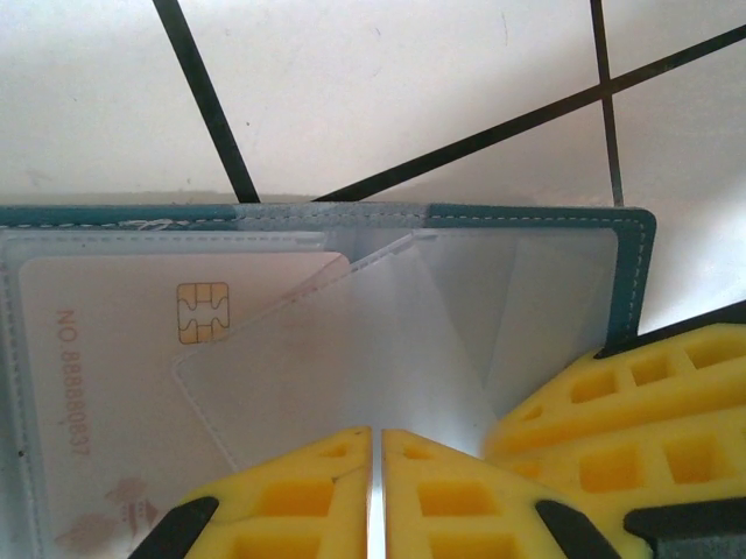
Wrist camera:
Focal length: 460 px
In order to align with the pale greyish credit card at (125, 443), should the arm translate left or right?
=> Left
